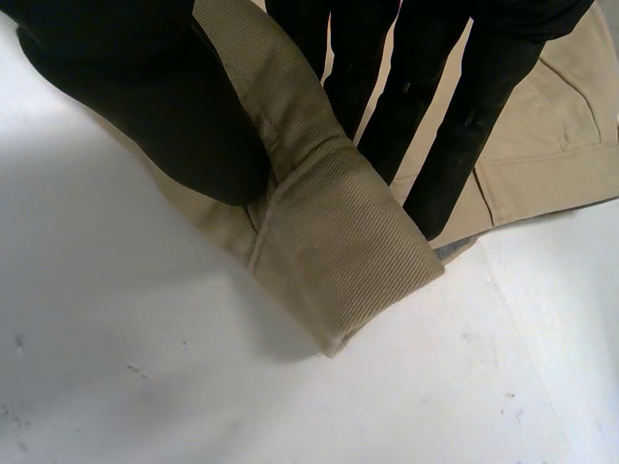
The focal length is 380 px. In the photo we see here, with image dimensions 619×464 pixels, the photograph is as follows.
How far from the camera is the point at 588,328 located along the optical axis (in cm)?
27.8

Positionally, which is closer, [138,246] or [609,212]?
[138,246]

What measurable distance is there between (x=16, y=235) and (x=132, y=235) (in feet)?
0.104

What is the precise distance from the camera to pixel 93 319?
0.114m

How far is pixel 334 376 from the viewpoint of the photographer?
15.3cm

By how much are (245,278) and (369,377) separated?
0.228 ft

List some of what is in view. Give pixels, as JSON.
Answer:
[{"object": "cloth", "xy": [339, 261]}]

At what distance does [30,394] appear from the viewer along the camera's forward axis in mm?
102

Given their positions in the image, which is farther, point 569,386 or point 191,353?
point 569,386

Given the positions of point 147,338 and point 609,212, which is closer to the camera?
point 147,338

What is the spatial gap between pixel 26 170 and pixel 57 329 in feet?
0.165

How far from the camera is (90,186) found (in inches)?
4.95

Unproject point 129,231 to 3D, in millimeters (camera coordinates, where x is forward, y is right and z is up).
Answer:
(128, -60, -1)

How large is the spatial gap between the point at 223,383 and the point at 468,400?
0.130 meters

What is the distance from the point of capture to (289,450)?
134mm

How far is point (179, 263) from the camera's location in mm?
133

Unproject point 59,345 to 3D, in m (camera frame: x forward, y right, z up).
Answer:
(0.108, -0.071, -0.034)

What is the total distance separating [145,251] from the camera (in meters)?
0.129
